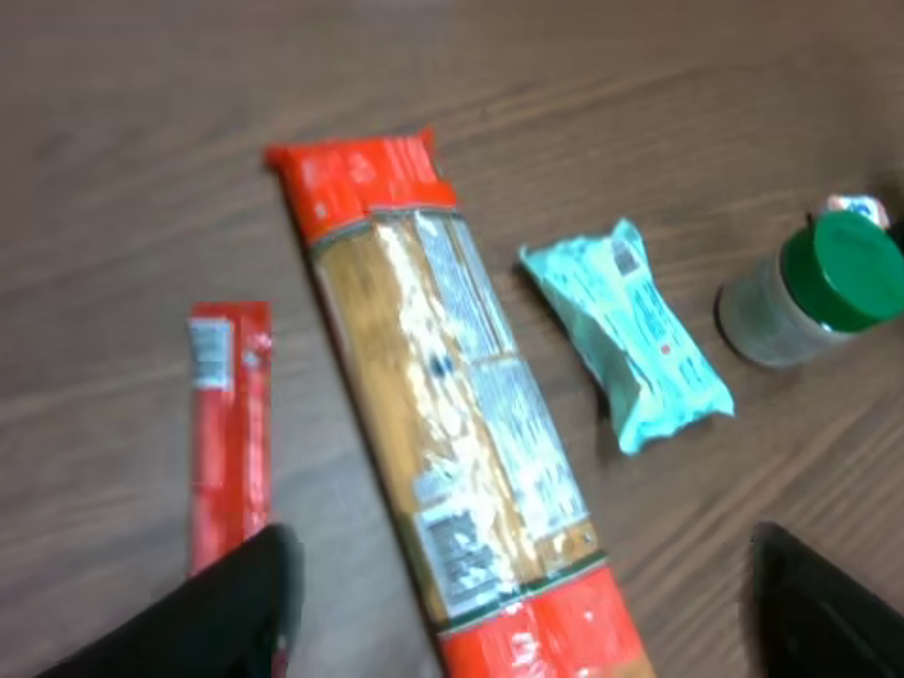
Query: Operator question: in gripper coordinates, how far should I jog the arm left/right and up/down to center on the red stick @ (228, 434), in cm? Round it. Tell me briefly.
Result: Shift 12 centimeters to the left and 8 centimeters down.
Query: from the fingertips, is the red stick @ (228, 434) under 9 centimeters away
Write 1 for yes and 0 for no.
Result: 0
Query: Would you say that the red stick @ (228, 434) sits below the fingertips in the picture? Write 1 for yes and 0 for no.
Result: 0.
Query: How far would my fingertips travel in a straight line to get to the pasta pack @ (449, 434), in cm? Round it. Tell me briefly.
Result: Distance is 17 centimeters.
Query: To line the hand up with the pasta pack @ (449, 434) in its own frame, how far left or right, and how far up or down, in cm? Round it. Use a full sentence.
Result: It's 3 centimeters to the left and 8 centimeters down in the gripper's frame.
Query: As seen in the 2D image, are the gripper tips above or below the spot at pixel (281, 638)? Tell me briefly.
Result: The gripper tips appear above the spot at pixel (281, 638) in the 2D image.
